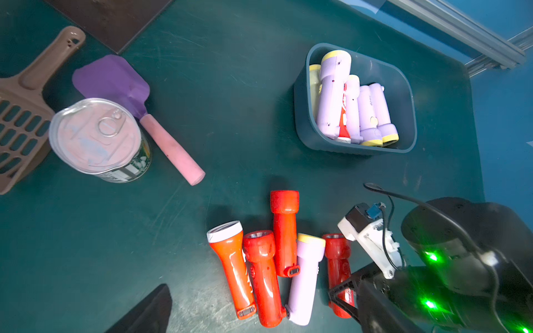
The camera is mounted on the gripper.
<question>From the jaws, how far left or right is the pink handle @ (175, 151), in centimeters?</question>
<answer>Estimate: 11.7cm to the left.</answer>
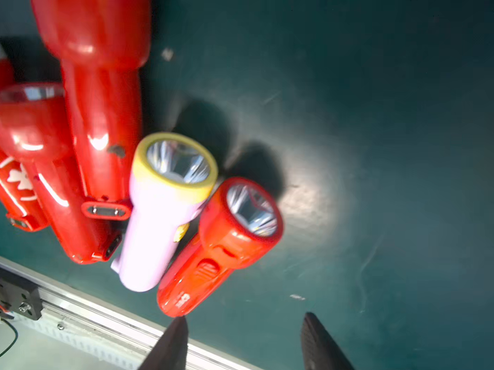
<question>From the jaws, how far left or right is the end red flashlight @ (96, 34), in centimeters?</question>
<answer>Estimate: 6.2cm to the left.</answer>
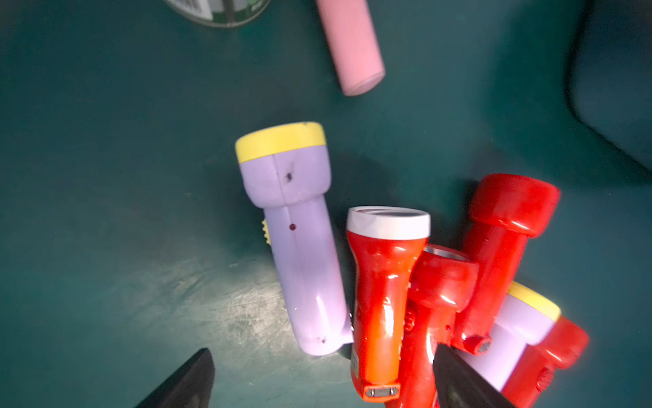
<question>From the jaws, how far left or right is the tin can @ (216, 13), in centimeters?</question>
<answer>Estimate: 5.1cm to the left.</answer>
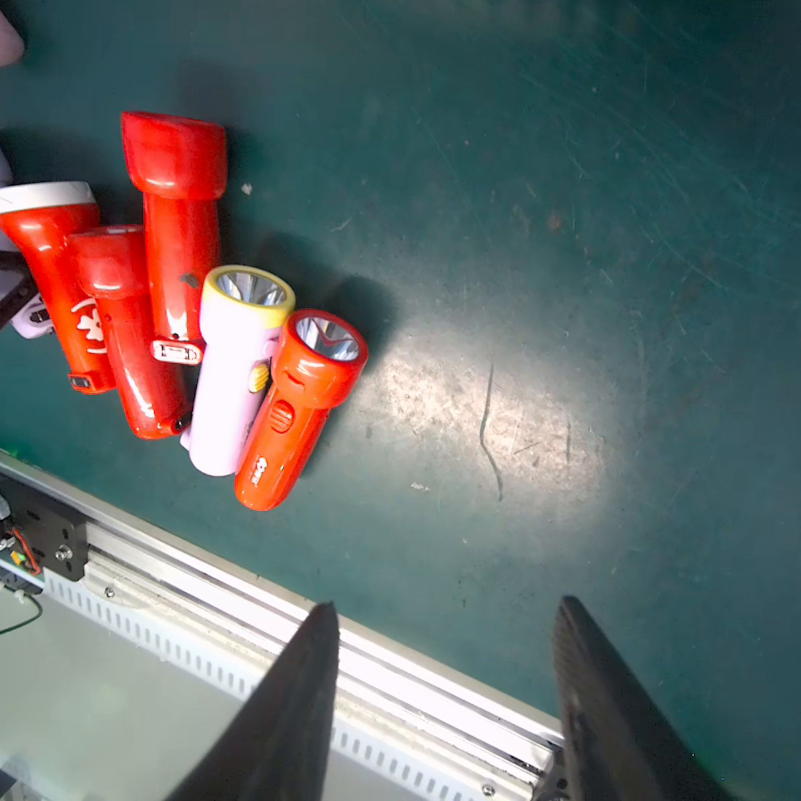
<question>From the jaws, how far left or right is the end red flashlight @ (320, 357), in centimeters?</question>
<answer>Estimate: 6.0cm to the left.</answer>
